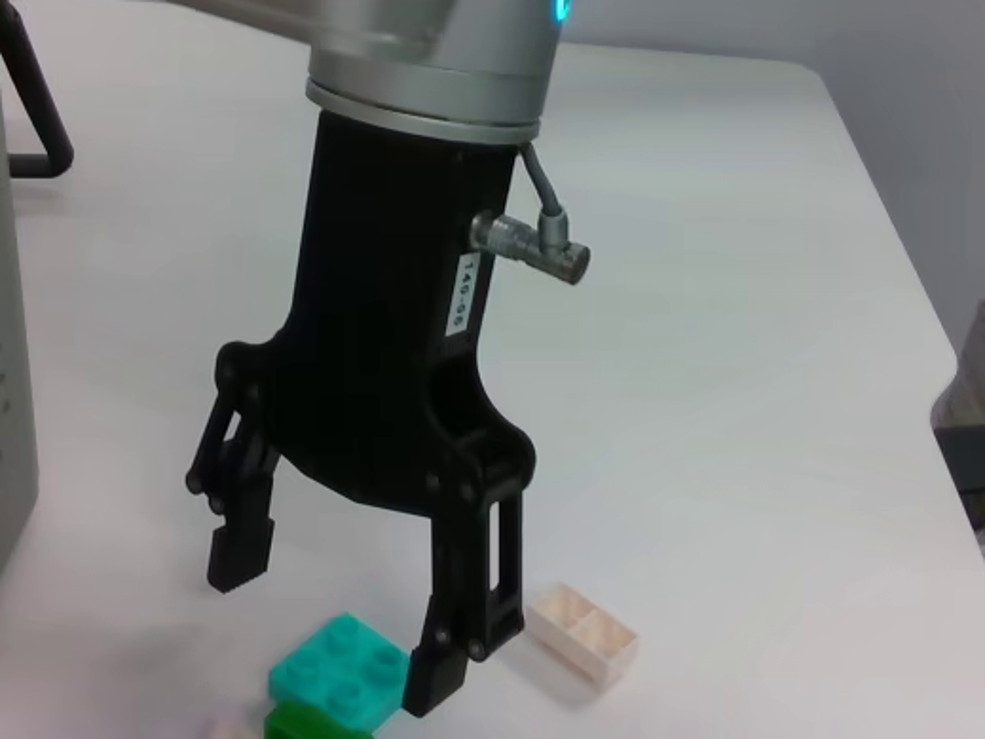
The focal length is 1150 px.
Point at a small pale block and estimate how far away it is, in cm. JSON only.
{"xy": [579, 633], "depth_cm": 33.4}
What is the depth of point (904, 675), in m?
0.344
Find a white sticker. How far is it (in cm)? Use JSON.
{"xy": [469, 263], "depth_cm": 24.7}
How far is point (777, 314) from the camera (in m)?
0.518
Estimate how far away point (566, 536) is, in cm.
38.5
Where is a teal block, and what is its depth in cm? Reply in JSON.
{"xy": [348, 671], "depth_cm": 32.0}
